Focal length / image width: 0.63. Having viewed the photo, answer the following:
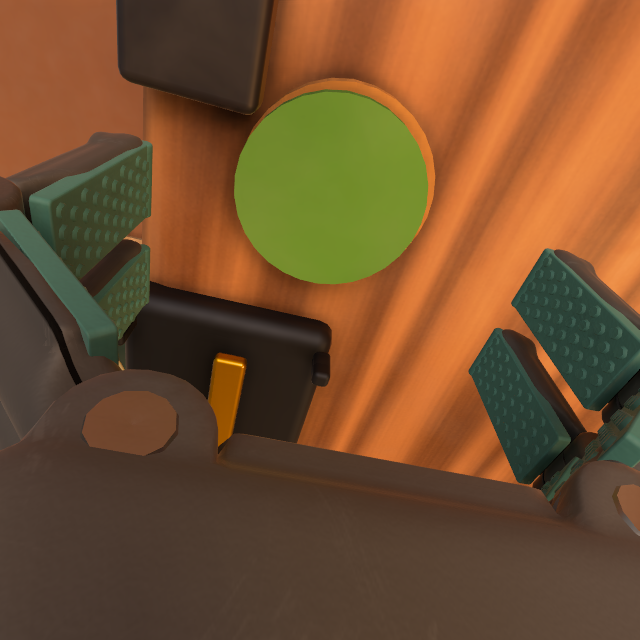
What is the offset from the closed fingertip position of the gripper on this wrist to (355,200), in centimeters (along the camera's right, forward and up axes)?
(1.1, 5.6, 3.9)

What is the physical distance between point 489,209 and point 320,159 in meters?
0.09

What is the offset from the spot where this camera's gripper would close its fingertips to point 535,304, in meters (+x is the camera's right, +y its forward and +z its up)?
(0.058, -0.008, -0.009)

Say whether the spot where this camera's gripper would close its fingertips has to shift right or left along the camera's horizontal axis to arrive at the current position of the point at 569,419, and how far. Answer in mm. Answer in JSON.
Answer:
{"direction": "right", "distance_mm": 60}

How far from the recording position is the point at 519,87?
0.17 meters

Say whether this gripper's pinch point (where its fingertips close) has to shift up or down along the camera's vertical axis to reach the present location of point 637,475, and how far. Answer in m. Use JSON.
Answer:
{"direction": "down", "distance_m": 0.033}

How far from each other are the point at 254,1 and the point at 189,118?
58mm

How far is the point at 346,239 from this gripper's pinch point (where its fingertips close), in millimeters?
72

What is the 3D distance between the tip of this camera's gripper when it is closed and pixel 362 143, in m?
0.07

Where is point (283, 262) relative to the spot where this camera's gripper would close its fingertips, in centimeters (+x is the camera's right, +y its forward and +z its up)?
(-2.3, 7.5, 1.4)

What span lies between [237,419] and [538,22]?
255 mm

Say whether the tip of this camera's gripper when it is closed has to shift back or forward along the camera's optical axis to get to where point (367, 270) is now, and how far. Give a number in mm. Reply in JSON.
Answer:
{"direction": "forward", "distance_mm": 76}

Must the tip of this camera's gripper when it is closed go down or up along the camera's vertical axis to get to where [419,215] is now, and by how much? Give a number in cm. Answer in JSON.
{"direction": "up", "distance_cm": 3.3}

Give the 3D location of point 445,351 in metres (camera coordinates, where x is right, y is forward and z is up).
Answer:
(0.078, 0.258, -0.020)

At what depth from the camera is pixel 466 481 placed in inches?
1.89

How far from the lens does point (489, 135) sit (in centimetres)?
18.6

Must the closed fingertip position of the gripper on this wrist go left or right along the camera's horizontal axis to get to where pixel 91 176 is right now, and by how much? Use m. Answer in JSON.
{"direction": "left", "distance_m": 0.050}

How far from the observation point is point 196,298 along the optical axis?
0.23 metres

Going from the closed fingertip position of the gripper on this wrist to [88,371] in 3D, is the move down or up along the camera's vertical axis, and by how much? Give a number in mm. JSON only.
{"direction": "down", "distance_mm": 20}

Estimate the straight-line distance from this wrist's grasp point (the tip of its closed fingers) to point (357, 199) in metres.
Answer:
0.07
